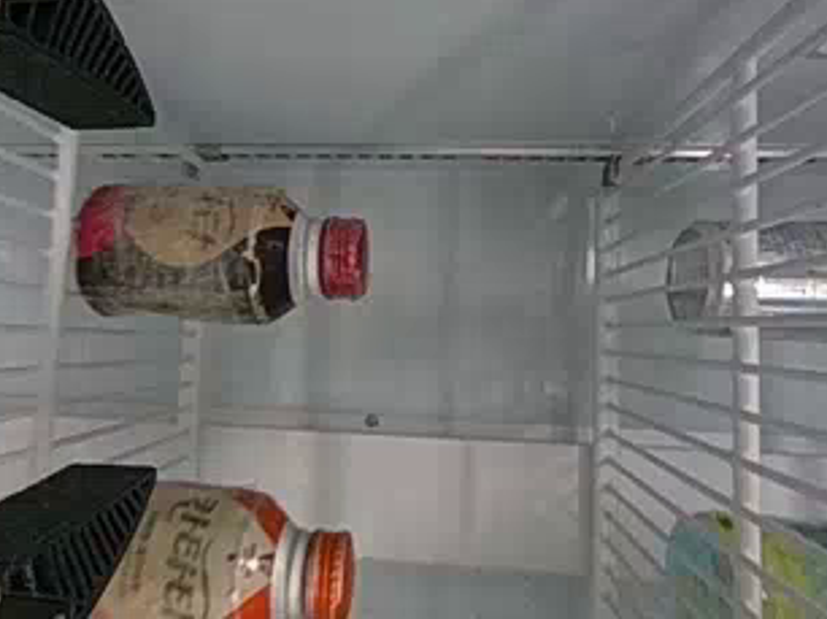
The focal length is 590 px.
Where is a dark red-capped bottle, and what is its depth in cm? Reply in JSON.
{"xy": [187, 252], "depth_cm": 24.8}
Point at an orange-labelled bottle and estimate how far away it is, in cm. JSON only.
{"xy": [201, 555], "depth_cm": 24.1}
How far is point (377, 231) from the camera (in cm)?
41.6
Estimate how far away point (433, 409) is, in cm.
41.4
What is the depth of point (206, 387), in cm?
42.6
